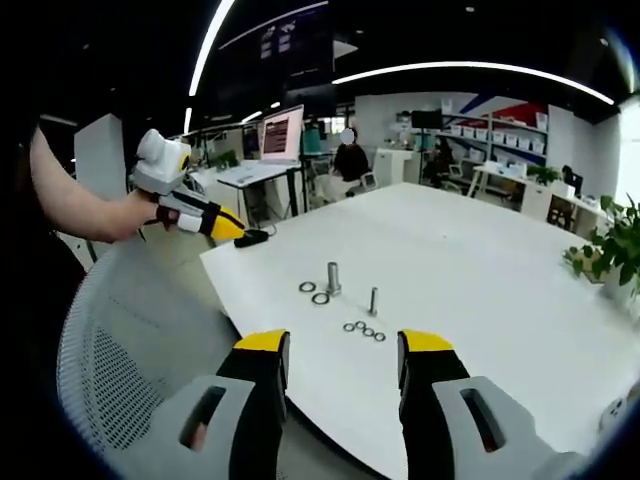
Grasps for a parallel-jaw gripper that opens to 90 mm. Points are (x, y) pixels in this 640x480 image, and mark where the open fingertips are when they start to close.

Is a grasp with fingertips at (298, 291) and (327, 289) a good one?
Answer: No

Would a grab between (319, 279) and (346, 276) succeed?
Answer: Yes

